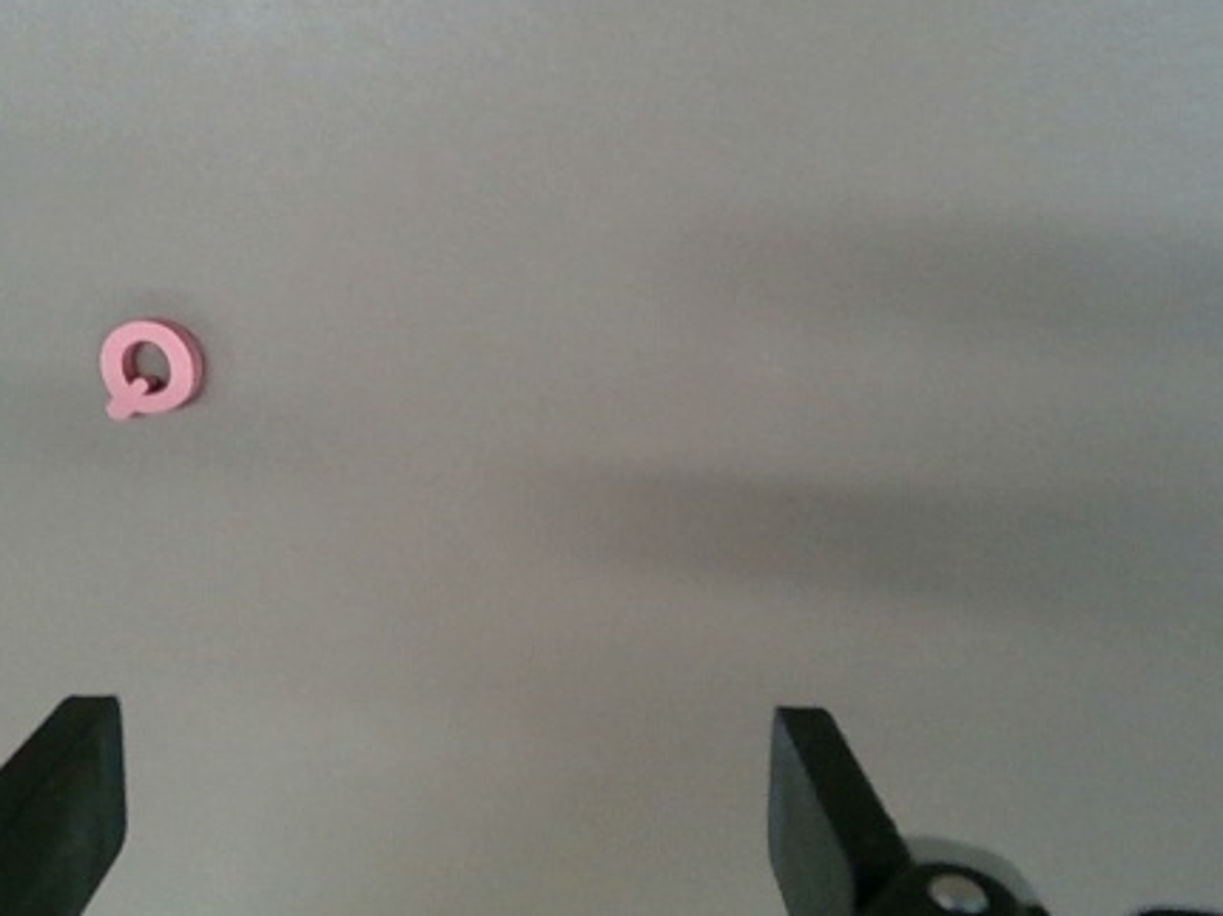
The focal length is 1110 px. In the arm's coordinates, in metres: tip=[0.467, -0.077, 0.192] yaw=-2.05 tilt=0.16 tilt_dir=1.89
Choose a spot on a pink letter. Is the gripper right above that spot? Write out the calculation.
Pink letter: at (149, 374)
Where the gripper would land: (555, 409)
Gap right in the picture ≈ -0.137 m
Gap up in the picture ≈ 0.011 m
Picture right, in the arm's axes = (cos(yaw), sin(yaw)) = (cos(-2.05), sin(-2.05)) = (-0.461, -0.887)
Picture up, in the arm's axes = (-sin(yaw), cos(yaw)) = (0.887, -0.461)
Move = gap right × picture right + gap up × picture up = -0.137 × (-0.461, -0.887) + 0.011 × (0.887, -0.461) = (0.073, 0.116) m
Target = tip + move = (0.467, -0.077) + (0.073, 0.116) = (0.540, 0.039) m
Length of the move = √(0.073² + 0.116²) = 0.137 m
Lined up (within 0.02 m)? 0.137 ≥ 0.02, so no
